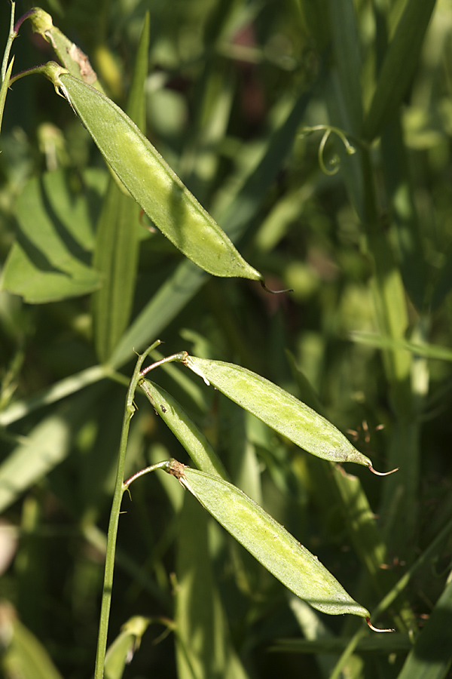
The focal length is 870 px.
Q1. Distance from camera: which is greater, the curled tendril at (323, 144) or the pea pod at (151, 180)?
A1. curled tendril

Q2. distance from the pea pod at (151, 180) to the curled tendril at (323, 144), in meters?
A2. 0.033

